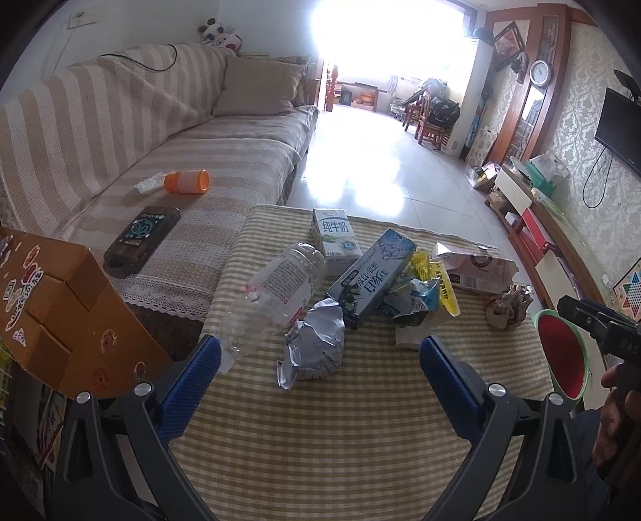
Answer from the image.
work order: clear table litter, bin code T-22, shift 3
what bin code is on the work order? T-22
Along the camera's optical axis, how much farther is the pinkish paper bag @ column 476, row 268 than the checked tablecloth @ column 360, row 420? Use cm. 13.7
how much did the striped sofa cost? can't tell from the photo
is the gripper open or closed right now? it's open
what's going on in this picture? a gripper is held over a checked tablecloth scattered with cartons, crumpled wrappers and a clear plastic bottle, with a striped sofa on the left and a bright tiled room behind.
